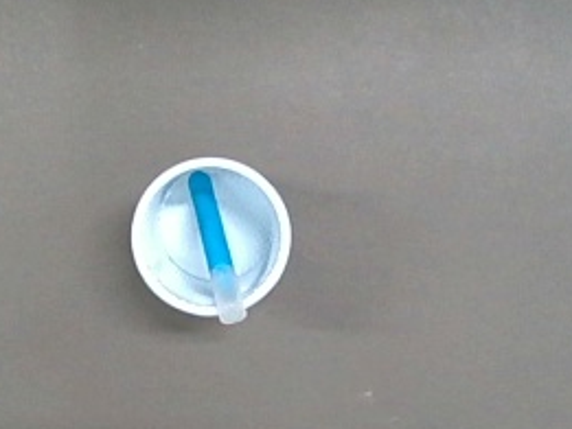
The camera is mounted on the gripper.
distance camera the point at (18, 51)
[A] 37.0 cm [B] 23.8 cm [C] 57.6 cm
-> C
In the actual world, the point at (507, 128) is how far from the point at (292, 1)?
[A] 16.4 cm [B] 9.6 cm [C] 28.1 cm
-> A
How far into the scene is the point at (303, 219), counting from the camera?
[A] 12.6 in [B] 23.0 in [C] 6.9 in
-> B
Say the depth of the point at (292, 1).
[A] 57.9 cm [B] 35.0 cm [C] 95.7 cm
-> A
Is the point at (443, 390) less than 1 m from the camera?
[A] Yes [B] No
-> A
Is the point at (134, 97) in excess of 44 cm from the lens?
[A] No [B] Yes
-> B
